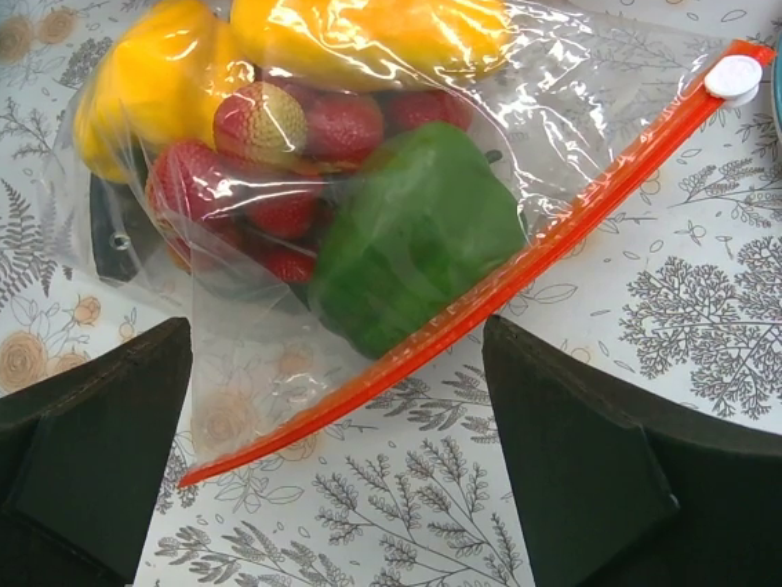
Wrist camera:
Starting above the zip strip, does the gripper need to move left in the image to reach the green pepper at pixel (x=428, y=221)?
Yes

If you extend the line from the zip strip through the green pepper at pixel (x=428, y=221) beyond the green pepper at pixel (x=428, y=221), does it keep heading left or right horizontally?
Left

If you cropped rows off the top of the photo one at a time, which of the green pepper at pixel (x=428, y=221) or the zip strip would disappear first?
The zip strip

